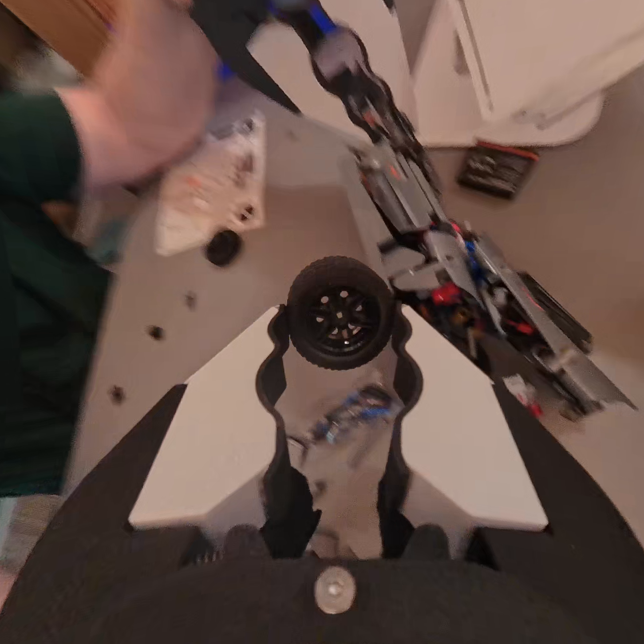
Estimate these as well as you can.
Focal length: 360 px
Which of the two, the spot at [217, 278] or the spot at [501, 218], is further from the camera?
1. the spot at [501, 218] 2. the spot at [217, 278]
2.
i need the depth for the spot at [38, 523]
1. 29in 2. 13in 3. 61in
3.
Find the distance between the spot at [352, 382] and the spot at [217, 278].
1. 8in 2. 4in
1.
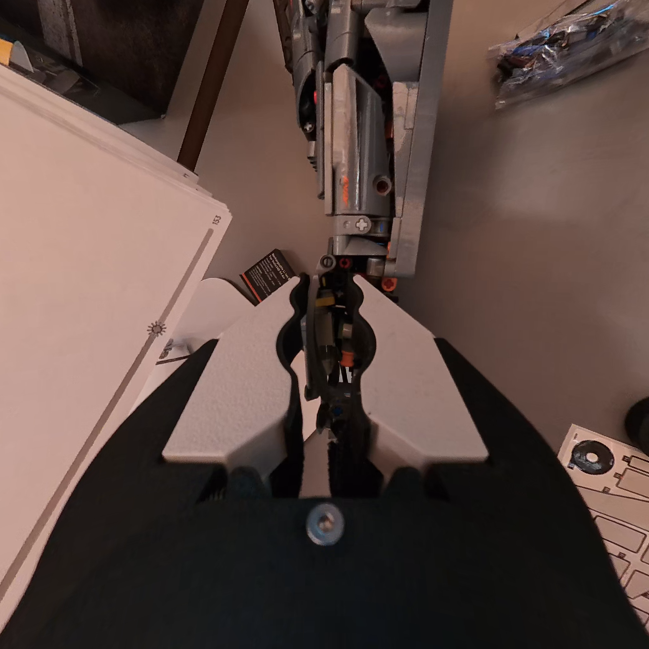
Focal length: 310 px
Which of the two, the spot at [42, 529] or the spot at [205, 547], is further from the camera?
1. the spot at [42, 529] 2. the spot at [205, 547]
1.
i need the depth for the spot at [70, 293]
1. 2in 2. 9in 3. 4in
3.
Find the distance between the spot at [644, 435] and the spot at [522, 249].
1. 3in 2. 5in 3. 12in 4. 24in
2.
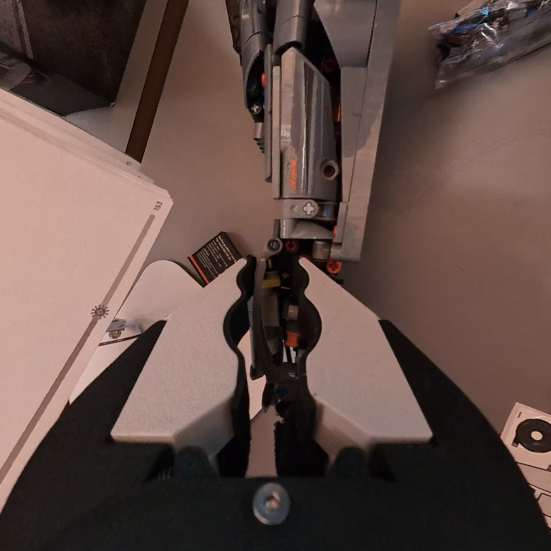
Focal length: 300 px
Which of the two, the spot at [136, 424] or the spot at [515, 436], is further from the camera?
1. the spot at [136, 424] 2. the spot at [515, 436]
2.
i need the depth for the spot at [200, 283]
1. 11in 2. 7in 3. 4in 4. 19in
1.
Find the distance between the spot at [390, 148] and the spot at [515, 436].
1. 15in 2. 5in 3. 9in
3.
